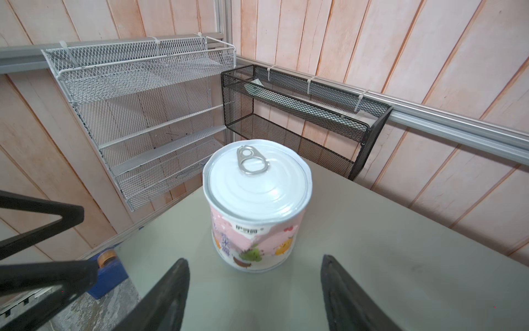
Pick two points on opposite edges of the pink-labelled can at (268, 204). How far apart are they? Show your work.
Physical size: about 5.9 cm
Edge pixels: (211, 209), (308, 201)
Apparent size = sqrt((308 - 211)^2 + (209 - 201)^2) = 97 px
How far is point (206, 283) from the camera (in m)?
0.132
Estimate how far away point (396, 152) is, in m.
0.377
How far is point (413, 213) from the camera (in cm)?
18.1
